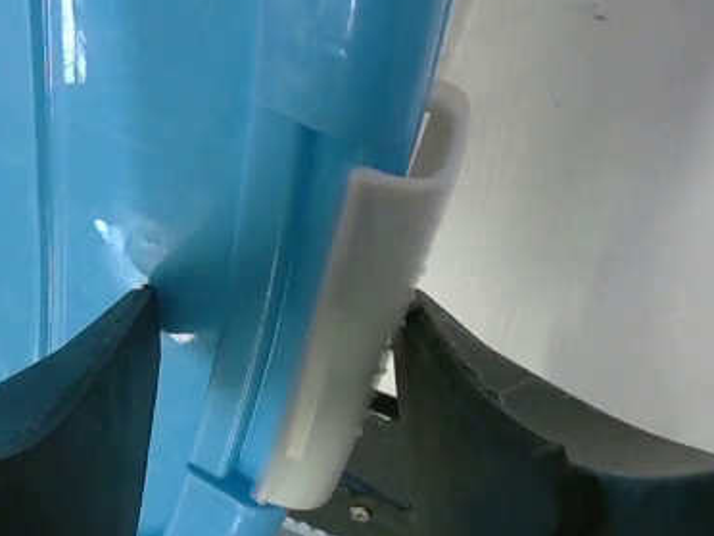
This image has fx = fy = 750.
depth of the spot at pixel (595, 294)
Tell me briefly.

Somewhere near 31.6 centimetres.

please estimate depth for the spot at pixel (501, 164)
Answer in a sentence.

The camera is 29.8 centimetres from the spot at pixel (501, 164).

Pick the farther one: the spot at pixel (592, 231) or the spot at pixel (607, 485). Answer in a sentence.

The spot at pixel (592, 231) is the more distant one.

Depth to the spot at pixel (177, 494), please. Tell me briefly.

About 16.4 centimetres from the camera.

